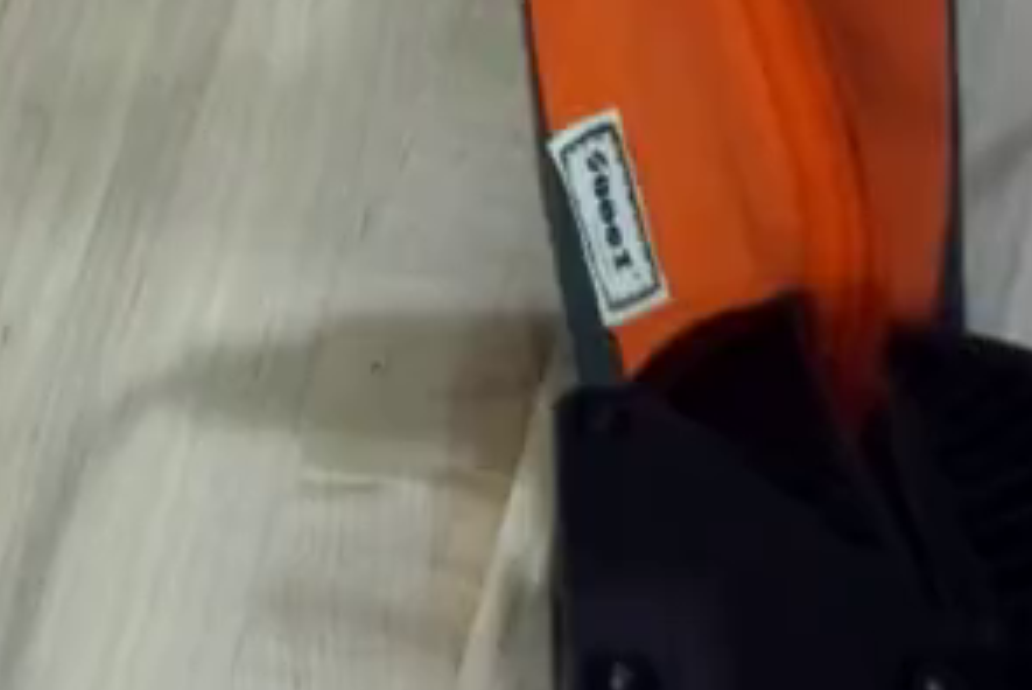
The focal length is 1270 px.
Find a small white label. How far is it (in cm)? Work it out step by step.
Location: (589, 148)
Opposite edges: (582, 123), (641, 314)
Span in pixels = √((641 − 582)² + (314 − 123)²) = 200 px
Real span ≈ 3.6 cm
Depth = focal length × real span ÷ span in pixels = 1270 × 3.6 ÷ 200 = 22.9 cm
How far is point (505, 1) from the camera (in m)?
0.29
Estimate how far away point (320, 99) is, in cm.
28.7
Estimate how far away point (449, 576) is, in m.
0.27
